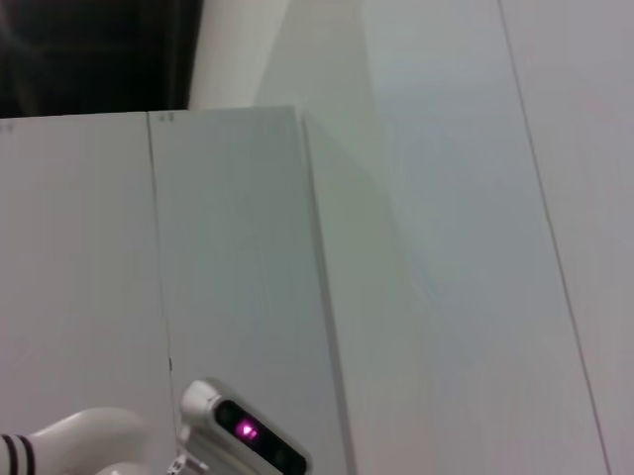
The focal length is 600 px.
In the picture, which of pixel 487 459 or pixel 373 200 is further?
pixel 373 200

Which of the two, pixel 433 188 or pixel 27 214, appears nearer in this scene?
pixel 433 188

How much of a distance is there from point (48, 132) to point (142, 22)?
303.2cm

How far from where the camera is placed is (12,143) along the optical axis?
1.436 m

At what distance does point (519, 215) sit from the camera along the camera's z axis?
70.9cm

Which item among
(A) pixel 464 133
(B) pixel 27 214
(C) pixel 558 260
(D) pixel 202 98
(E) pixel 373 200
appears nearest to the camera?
(C) pixel 558 260

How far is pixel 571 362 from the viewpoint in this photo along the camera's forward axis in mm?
647

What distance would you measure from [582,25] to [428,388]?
609mm

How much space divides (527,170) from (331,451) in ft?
3.141

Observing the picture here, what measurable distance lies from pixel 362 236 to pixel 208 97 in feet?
6.636

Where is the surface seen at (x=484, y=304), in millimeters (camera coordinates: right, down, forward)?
(213, 85, 796)

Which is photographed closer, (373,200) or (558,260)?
(558,260)

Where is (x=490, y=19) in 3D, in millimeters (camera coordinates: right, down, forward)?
(202, -269, 734)

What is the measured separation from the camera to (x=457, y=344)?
0.878m

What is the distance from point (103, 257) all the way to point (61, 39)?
11.194ft

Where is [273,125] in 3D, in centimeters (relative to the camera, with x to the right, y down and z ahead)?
(-12.9, -29.9, 155.3)

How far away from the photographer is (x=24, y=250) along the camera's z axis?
1407 millimetres

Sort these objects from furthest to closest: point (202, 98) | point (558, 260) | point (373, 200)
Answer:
1. point (202, 98)
2. point (373, 200)
3. point (558, 260)

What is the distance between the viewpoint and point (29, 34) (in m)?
4.129

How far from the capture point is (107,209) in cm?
145.1

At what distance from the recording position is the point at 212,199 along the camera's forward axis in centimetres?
149.5

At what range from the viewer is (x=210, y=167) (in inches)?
59.35

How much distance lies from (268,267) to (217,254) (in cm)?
13.0
